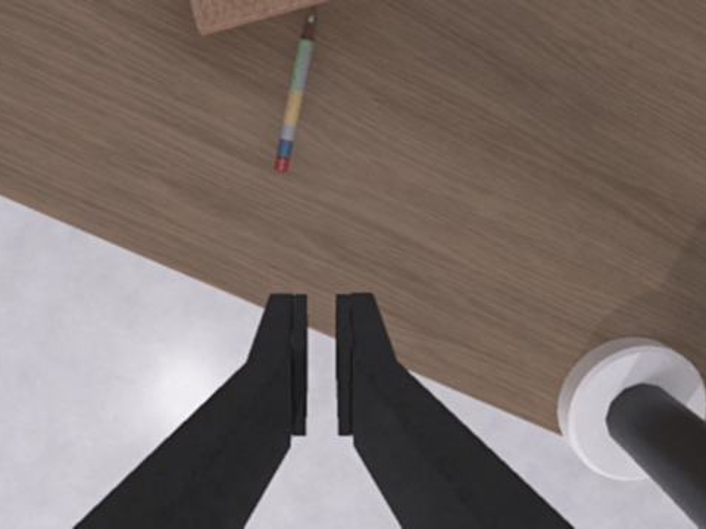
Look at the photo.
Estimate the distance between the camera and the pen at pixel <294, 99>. 42.1 cm
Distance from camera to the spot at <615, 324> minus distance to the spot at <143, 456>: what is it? -89.2 cm
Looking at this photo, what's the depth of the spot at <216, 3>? 38.4 cm
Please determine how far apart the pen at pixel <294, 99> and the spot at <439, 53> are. 8.6 cm
